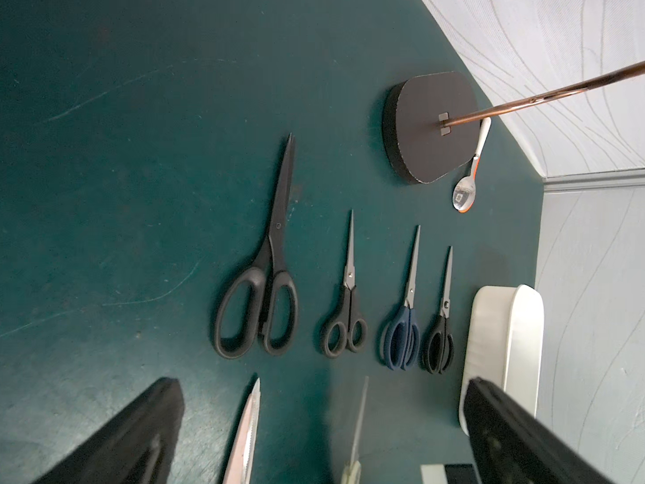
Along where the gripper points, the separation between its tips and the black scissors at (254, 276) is 5.0 inches.
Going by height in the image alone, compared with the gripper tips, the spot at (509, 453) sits lower.
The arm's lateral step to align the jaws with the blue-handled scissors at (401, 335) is 3.6 inches to the right.
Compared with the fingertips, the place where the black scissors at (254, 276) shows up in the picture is higher.
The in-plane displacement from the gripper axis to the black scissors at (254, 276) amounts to 2.1 inches to the left and 1.8 inches down.
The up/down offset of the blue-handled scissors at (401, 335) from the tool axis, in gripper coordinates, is 7.1 inches down.
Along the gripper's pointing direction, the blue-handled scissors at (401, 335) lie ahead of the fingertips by 7.9 inches.
